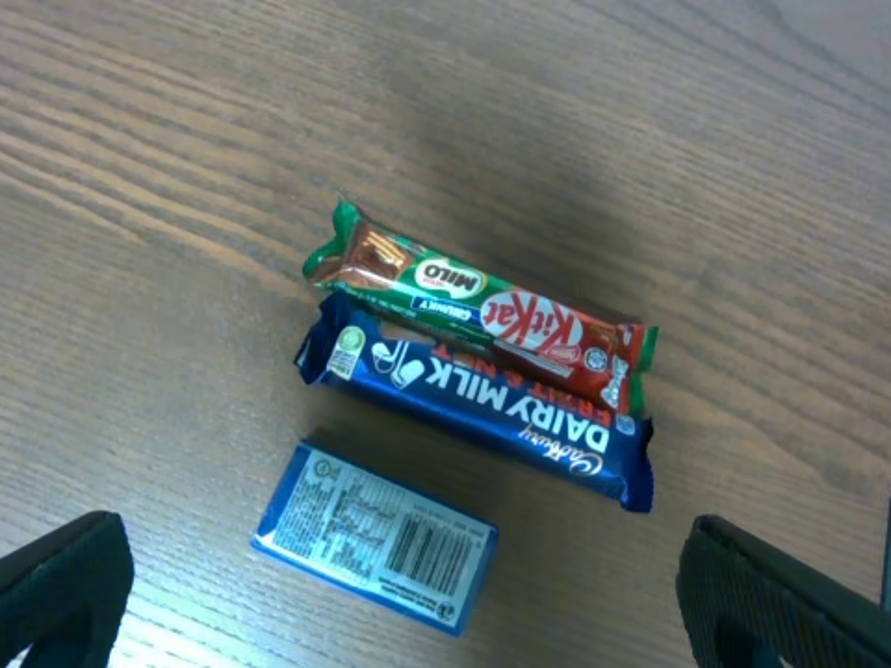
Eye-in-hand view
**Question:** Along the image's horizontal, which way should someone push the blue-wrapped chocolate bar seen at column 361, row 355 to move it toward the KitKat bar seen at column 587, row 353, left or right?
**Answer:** right

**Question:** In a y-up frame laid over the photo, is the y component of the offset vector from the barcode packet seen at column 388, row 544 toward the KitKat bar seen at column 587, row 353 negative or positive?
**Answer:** positive

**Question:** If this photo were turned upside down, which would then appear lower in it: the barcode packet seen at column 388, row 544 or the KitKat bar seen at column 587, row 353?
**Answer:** the KitKat bar

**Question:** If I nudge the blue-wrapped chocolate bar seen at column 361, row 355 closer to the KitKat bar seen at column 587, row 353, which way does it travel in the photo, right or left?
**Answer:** right

